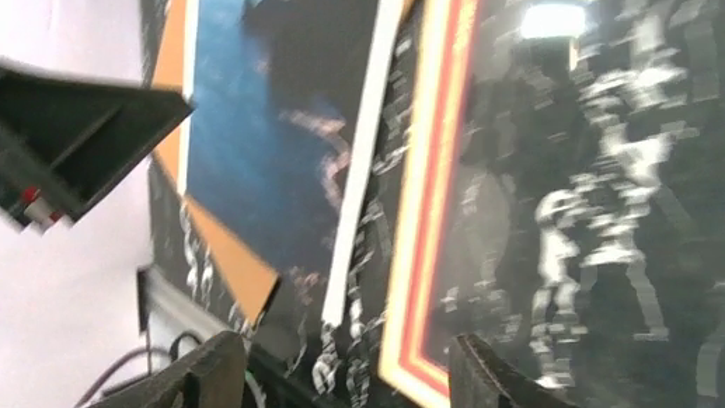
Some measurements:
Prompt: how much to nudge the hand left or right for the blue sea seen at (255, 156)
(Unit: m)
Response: 0.092 m to the left, roughly.

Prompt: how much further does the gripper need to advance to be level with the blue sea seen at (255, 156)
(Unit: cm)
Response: It's 34.3 cm.

